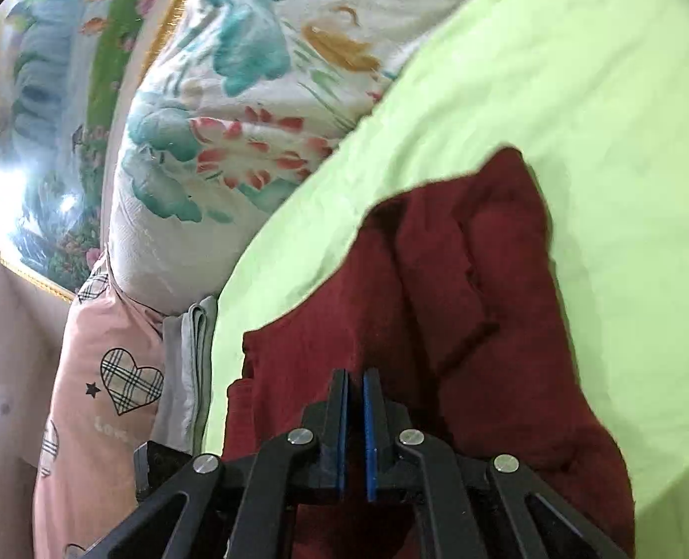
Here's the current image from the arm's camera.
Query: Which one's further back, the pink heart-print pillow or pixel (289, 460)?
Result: the pink heart-print pillow
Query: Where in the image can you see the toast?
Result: This photo doesn't show any toast.
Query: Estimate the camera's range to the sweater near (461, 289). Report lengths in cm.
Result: 13.8 cm
